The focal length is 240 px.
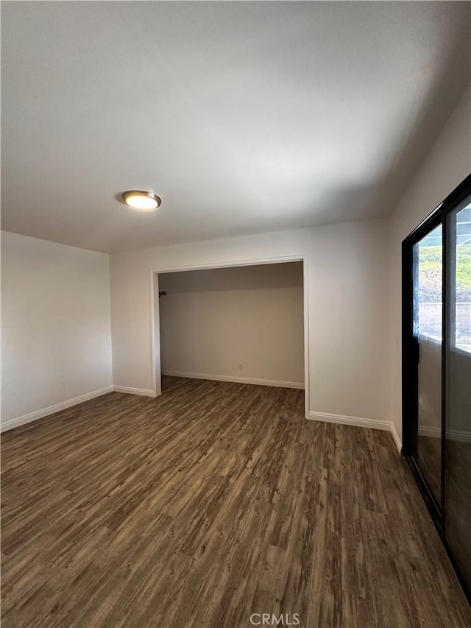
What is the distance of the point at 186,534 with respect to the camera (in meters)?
1.55

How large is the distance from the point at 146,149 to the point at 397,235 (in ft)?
8.02

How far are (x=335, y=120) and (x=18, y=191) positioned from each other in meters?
2.49

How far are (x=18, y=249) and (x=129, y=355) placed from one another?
2205 mm

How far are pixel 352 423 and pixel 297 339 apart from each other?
1.74 metres

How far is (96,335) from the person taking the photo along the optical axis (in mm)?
4184

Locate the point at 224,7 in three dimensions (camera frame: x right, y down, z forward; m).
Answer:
(-0.04, -1.01, 0.78)

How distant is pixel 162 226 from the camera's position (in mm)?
2932

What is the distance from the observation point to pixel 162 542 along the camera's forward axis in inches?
59.0

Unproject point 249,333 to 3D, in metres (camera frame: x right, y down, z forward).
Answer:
(0.28, 0.40, 4.78)

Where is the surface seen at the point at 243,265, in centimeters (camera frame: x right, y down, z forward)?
(12, -72, 348)

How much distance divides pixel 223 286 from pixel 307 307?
224 cm

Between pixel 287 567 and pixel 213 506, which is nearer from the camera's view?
pixel 287 567

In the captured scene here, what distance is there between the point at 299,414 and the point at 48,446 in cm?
306

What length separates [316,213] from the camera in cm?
264

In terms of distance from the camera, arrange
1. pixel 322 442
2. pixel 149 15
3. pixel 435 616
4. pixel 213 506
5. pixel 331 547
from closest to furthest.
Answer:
pixel 149 15
pixel 435 616
pixel 331 547
pixel 213 506
pixel 322 442

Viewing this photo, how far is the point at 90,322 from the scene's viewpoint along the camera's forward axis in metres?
4.09

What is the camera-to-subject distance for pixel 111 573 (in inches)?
52.3

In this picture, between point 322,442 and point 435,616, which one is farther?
point 322,442

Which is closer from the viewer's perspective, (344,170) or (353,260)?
(344,170)

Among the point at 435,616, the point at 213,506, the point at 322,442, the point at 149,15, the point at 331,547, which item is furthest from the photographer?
the point at 322,442

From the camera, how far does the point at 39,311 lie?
3.40m

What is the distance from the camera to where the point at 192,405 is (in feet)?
12.3
